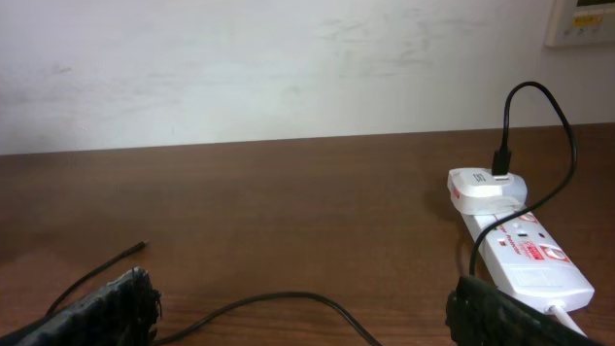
range to the adapter at pixel <485, 189> - 13 in
lens-to-strip at pixel <527, 260> distance - 11 in
point <86, 168> camera range - 24 in
depth difference (point <210, 57> farther than point <263, 189>) - 4 in
point <564, 20> distance from lens - 19 in
point <247, 251> depth - 14 in
distance from the adapter at pixel <485, 189> to point <161, 276> - 14 in
point <210, 57> / the strip at pixel <527, 260> distance - 22 in
